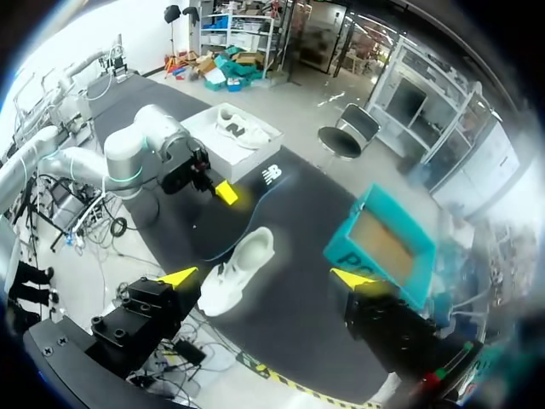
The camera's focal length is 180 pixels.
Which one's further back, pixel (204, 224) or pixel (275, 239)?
pixel (275, 239)
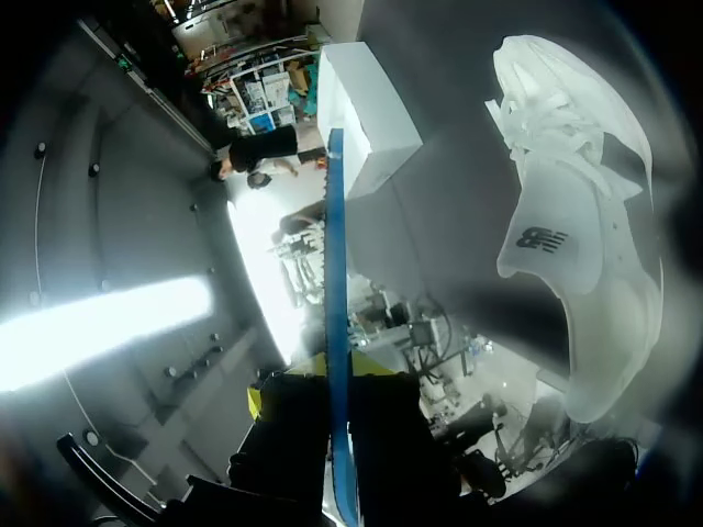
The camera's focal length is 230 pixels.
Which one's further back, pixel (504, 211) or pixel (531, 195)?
pixel (504, 211)
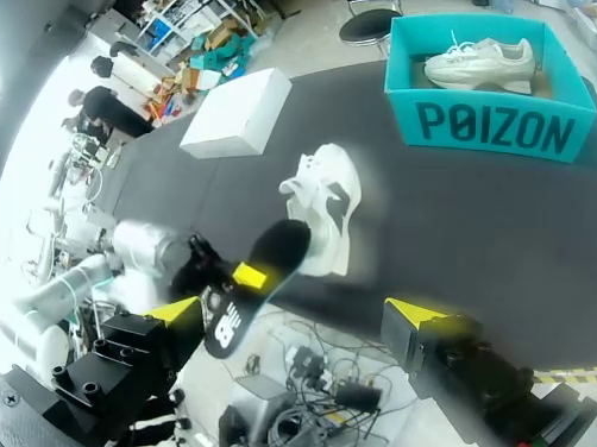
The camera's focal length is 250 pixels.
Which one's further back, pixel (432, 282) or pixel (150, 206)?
pixel (150, 206)
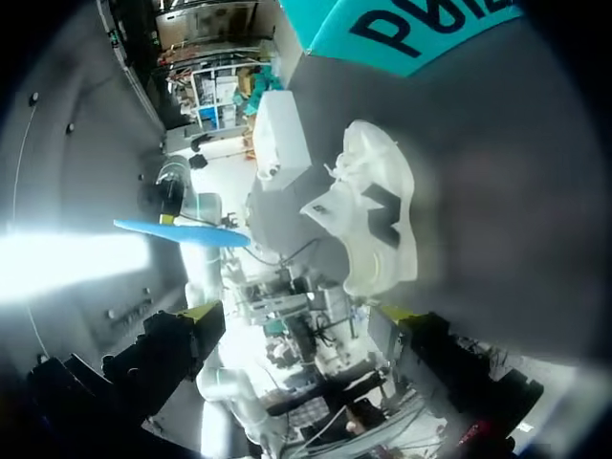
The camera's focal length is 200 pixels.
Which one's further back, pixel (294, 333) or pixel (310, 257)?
pixel (294, 333)
